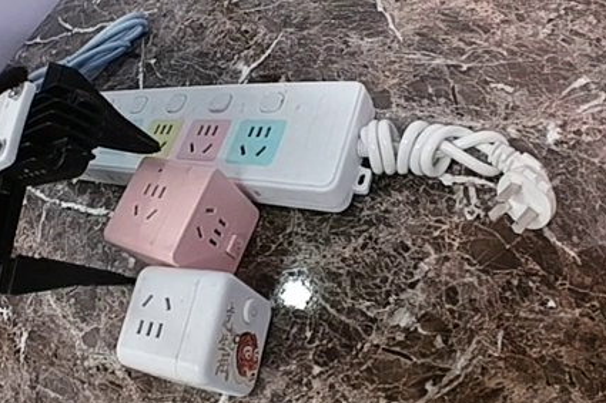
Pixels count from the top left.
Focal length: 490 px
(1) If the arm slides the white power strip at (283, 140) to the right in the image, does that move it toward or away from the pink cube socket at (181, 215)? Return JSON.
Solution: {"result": "away from"}
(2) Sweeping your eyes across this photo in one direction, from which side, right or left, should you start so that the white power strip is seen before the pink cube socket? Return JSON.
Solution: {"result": "right"}
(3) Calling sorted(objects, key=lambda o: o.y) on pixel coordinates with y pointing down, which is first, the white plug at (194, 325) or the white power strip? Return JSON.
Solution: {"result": "the white power strip"}
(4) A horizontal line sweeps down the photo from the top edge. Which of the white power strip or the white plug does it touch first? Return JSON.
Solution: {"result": "the white power strip"}
